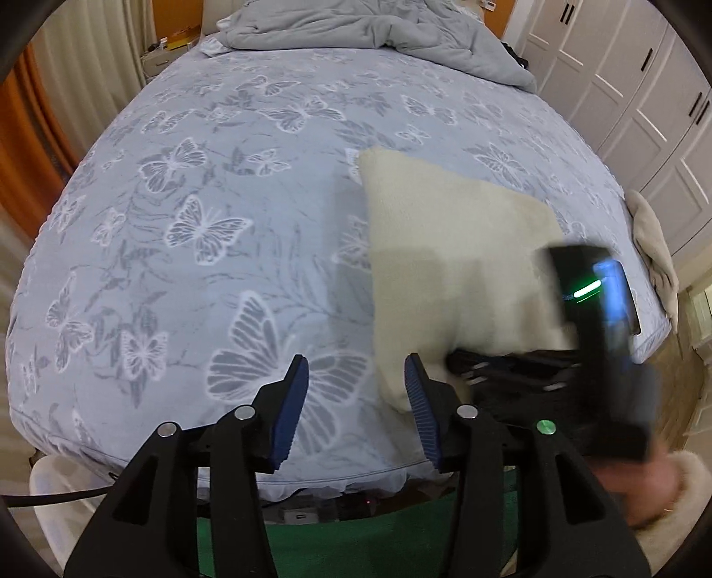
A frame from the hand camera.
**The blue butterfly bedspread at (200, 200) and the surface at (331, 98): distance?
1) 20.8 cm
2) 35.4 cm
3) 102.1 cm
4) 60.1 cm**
2)

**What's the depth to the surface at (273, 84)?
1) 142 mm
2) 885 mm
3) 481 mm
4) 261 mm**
3)

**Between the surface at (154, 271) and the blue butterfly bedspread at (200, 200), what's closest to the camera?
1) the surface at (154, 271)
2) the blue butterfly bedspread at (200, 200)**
1)

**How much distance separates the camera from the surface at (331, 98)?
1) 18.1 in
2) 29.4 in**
1)

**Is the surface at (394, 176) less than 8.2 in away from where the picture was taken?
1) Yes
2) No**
2)

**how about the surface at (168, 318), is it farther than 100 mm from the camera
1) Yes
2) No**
1)

